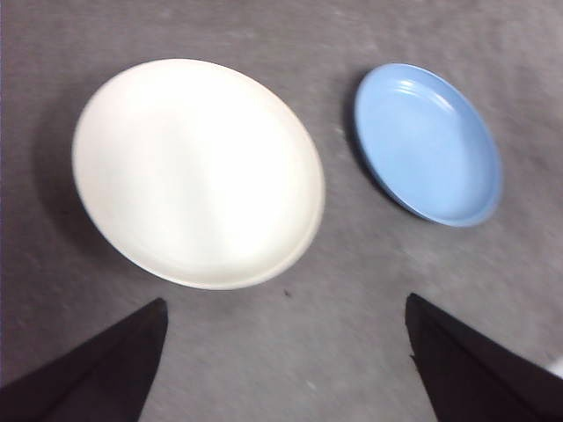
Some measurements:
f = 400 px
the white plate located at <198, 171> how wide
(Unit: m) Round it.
It's about 0.21 m across.
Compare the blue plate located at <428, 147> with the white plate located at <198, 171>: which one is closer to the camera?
That would be the white plate.
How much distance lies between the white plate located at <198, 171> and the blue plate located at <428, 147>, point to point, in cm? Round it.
Straight line: 28 cm.
